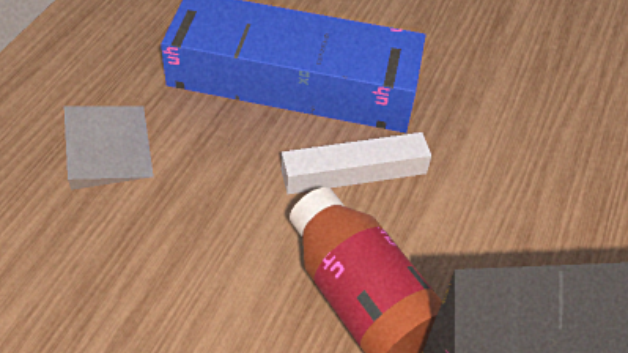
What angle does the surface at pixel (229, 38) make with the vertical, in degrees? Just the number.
90
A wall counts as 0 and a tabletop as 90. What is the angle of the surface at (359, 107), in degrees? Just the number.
0
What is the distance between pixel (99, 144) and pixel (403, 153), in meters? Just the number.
0.193
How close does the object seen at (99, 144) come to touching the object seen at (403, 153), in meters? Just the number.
0.081
